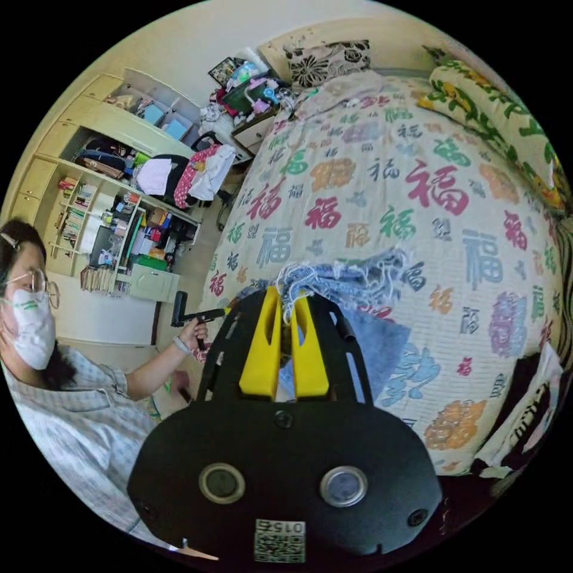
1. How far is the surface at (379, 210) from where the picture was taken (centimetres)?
Estimated at 41.3 centimetres.
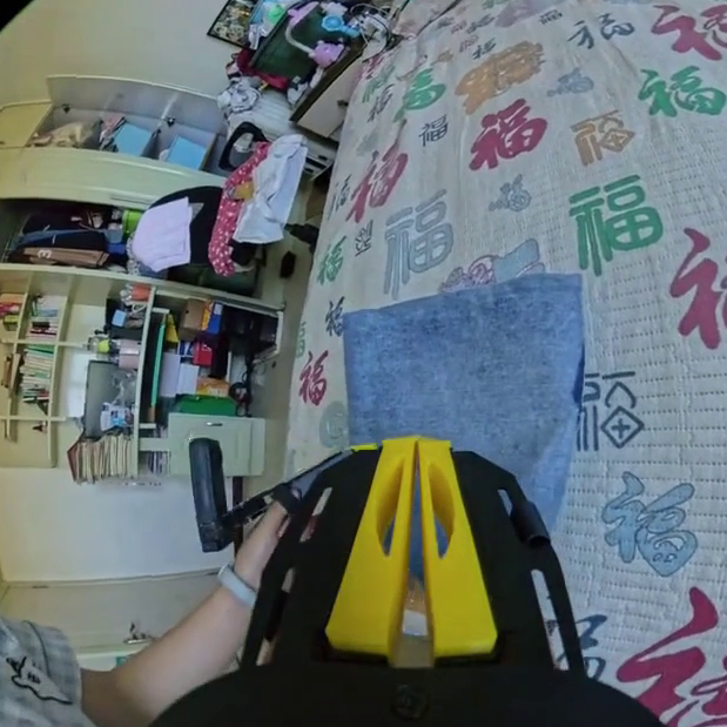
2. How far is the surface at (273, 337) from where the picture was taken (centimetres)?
Estimated at 226.6 centimetres.
